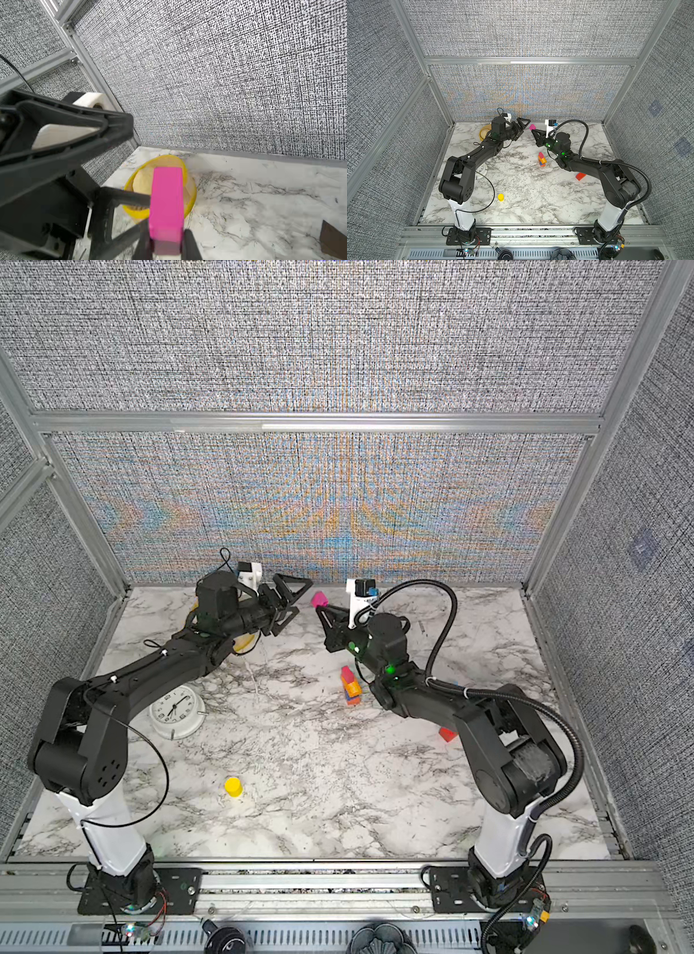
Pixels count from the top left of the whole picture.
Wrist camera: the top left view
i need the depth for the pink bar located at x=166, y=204 3.3 in
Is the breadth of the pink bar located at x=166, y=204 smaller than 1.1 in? yes
